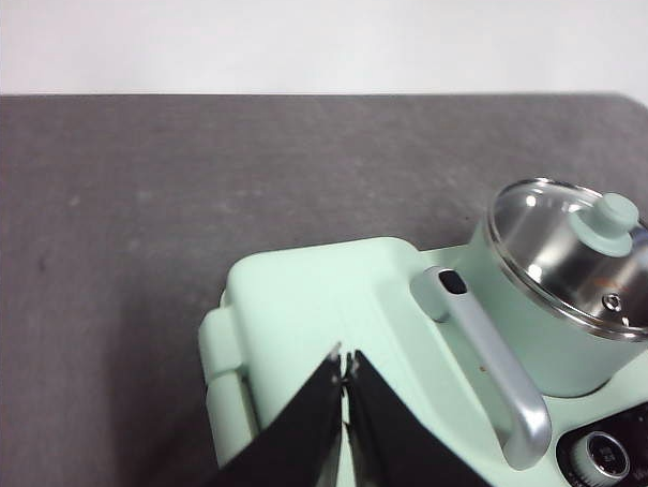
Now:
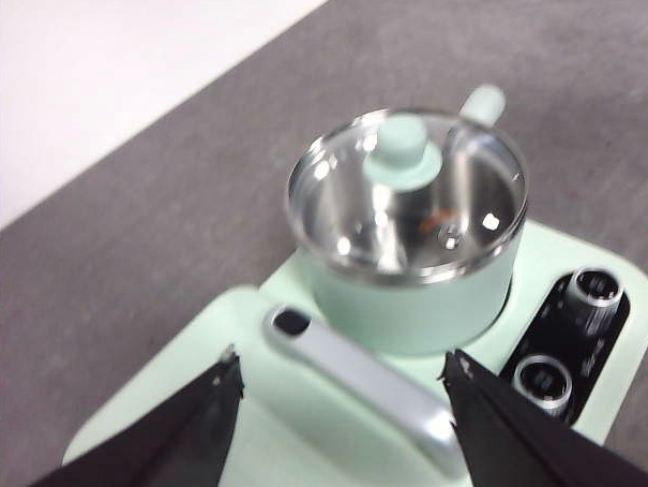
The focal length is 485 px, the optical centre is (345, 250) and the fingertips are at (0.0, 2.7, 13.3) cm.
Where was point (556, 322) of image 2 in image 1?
[632, 427]
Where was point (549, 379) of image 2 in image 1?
[612, 457]
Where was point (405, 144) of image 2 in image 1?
[619, 217]
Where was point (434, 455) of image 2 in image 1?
[512, 439]
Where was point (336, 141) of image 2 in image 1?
[554, 189]
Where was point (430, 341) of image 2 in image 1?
[535, 370]
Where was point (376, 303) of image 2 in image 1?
[521, 307]
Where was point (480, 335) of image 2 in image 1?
[565, 397]
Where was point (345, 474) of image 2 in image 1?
[430, 404]
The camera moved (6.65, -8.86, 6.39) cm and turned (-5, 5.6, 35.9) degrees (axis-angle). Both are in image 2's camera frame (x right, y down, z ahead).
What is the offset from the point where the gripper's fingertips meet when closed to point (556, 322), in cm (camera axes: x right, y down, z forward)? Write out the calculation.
In image 1: (632, 427)
Lens distortion: small
Corrected for the turn = (632, 427) rotated by (5, -5.6, -35.9) degrees = (604, 202)
Shift in y = 202 - 322 = -120 px
Pixels from centre = 202 - 250 = -48 px
Depth = (focal length * move down - pixels from centre * move ahead) / shift = (485 * (-8.86) - (-48) * 6.39) / (-120) = (-4297.1 - (-306.72)) / (-120) = -3990.38 / (-120) = 33.3 cm
Right of the camera = (x - centre x) * depth / focal length = (556 - 345) * 33.3 / 485 = 14.5 cm
Down from the camera = (y - centre y) * depth / focal length = (322 - 250) * 33.3 / 485 = 4.9 cm
Offset = (right, down, depth) - fingertips = (14.5, 4.9, 33.3) - (0.0, 2.7, 13.3) = (14.5, 2.2, 20.0) cm
Is that point where the fingertips would close? no
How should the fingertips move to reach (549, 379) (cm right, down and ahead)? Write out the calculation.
In image 1: (612, 457)
Lens distortion: small
Corrected for the turn = (612, 457) rotated by (5, -5.6, -35.9) degrees = (604, 236)
Shift in y = 236 - 379 = -143 px
Pixels from centre = 236 - 250 = -14 px
Depth = (focal length * move down - pixels from centre * move ahead) / shift = (485 * (-8.86) - (-14) * 6.39) / (-143) = (-4297.1 - (-89.46)) / (-143) = -4207.64 / (-143) = 29.4 cm
Right of the camera = (x - centre x) * depth / focal length = (549 - 345) * 29.4 / 485 = 12.4 cm
Down from the camera = (y - centre y) * depth / focal length = (379 - 250) * 29.4 / 485 = 7.8 cm
Offset = (right, down, depth) - fingertips = (12.4, 7.8, 29.4) - (0.0, 2.7, 13.3) = (12.4, 5.1, 16.1) cm
Is that point where the fingertips would close? no
